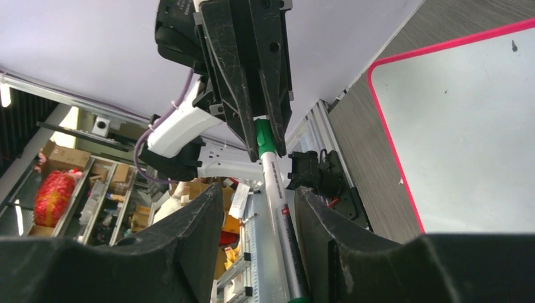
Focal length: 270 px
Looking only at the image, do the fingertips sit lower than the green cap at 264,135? Yes.
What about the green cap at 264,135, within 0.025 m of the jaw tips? No.
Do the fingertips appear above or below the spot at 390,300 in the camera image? Above.
